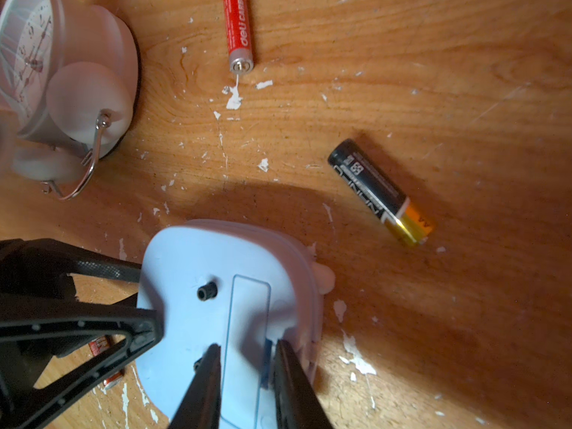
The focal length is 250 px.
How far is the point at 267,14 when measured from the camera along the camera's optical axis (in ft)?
0.472

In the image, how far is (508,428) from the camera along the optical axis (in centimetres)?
10.7

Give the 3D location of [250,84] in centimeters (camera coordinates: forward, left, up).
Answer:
(14.7, 2.2, 7.1)

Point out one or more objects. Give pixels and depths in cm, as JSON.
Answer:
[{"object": "battery", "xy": [381, 192], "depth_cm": 10.9}, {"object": "table", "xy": [483, 109], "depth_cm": 11.1}]

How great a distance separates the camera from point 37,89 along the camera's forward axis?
15.6 cm

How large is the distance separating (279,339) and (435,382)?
6.9 cm

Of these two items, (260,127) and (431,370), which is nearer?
(431,370)

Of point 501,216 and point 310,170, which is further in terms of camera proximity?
point 310,170

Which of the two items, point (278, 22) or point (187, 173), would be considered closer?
point (278, 22)

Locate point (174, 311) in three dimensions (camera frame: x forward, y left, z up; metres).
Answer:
(0.111, 0.052, -0.042)

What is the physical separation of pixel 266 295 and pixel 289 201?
0.054 metres

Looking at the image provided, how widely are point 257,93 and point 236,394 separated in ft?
0.460

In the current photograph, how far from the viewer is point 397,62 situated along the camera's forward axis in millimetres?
121

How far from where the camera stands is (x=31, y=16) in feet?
0.519

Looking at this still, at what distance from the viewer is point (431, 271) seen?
0.116 metres

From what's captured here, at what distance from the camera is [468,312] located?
11.1 centimetres

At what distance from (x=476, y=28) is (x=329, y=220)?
0.091 metres

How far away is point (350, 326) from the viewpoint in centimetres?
12.6
